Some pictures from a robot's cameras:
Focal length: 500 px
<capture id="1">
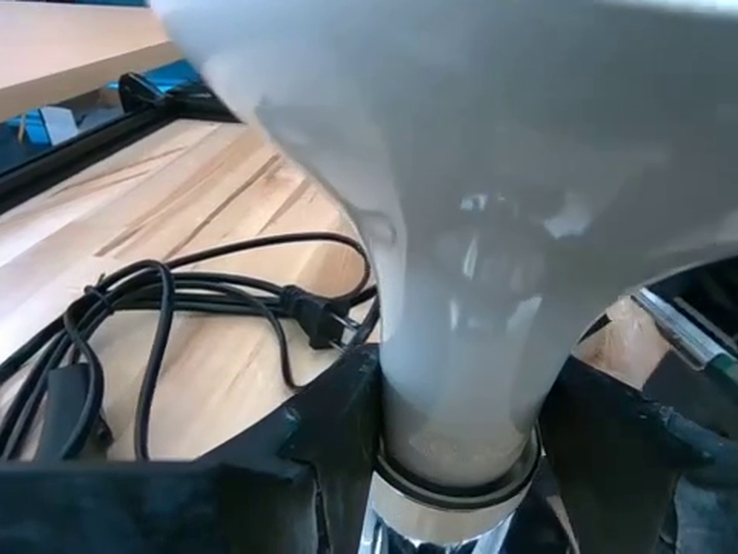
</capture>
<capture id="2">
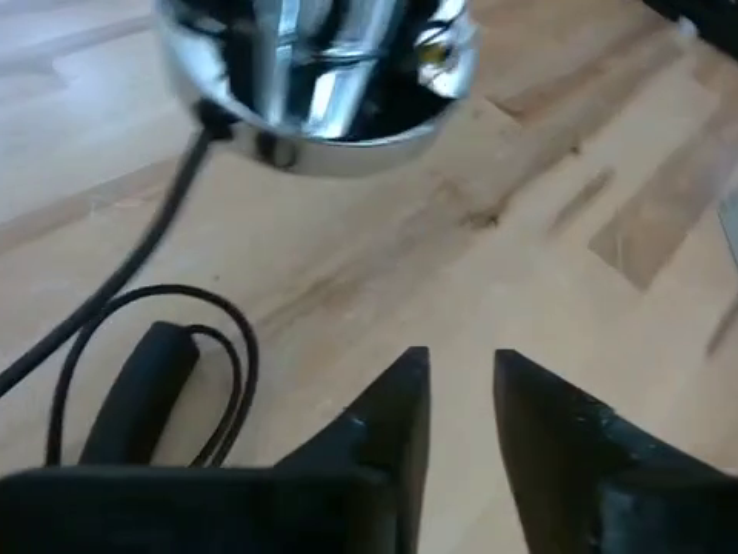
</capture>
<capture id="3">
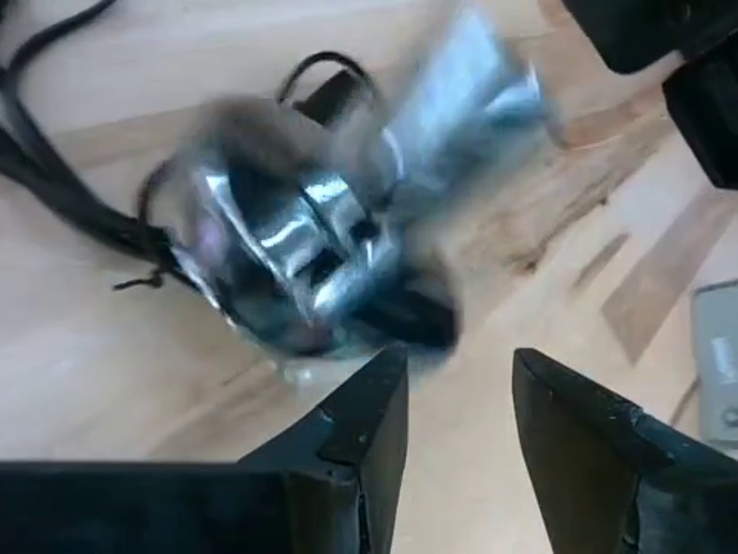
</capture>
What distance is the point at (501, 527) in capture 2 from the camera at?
199 mm
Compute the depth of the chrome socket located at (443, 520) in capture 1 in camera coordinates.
93 mm
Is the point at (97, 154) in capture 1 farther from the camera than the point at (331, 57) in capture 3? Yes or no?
Yes
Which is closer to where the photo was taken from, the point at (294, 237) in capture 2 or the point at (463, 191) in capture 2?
The point at (294, 237) in capture 2
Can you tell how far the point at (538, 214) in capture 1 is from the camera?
53 mm
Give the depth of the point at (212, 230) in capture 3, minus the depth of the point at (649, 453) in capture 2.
84 mm
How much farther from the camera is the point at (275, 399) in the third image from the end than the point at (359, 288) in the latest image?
85 mm
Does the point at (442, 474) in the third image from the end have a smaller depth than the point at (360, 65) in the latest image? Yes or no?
Yes
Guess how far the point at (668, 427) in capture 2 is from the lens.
236 mm
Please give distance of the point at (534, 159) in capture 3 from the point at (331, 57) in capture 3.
145 mm
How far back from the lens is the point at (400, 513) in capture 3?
198 mm
